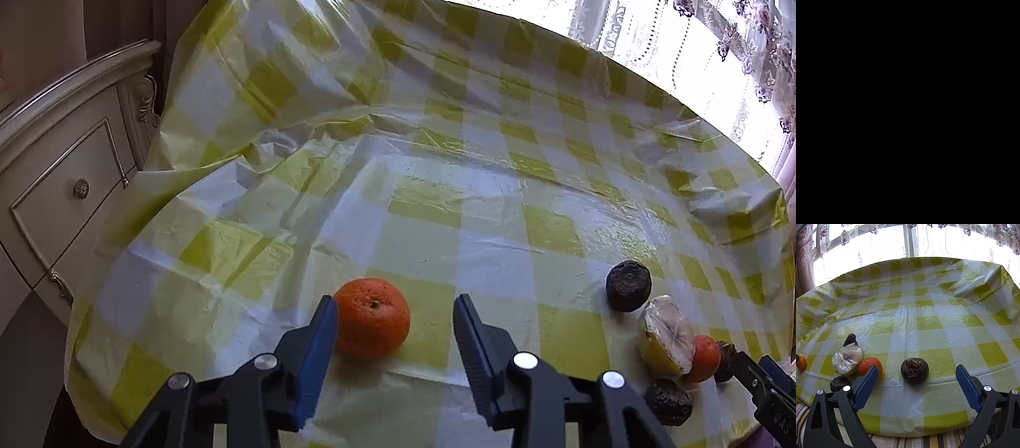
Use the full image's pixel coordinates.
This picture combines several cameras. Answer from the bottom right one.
Q: Which has the lower depth value, the surface at <915, 356> or the desk at <934, 334>?
A: the surface at <915, 356>
Q: What distance separates the surface at <911, 345> from the camera, in cm? A rough figure will do.
A: around 20 centimeters
Q: Say the depth of the surface at <942, 328>. In cm, please. A rough figure will do.
A: around 22 centimeters
Q: Can you tell how much farther the camera is from the surface at <868, 295> than from the surface at <863, 411>, in cm? A rough figure will do.
A: around 35 centimeters
Q: What's the depth of the surface at <921, 268> in this frame, in cm? A rough figure will do.
A: around 48 centimeters
Q: Looking at this photo, what's the depth of the surface at <908, 265>, in cm? A rough figure will do.
A: around 48 centimeters
